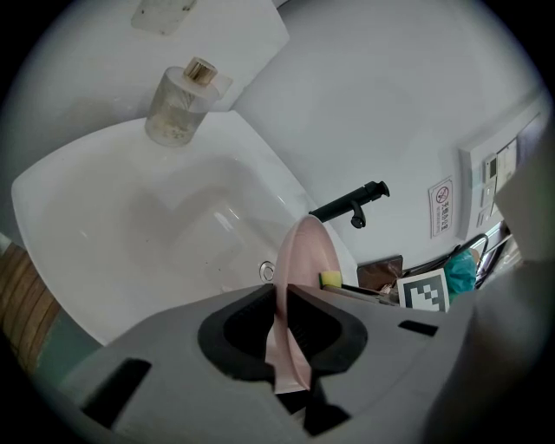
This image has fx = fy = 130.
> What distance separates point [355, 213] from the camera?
22.9 cm.
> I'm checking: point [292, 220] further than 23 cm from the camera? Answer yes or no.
Yes.
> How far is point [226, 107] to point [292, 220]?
32.1 cm.
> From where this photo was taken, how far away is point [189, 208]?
19.3 cm.
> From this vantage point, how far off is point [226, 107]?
24.5 cm.
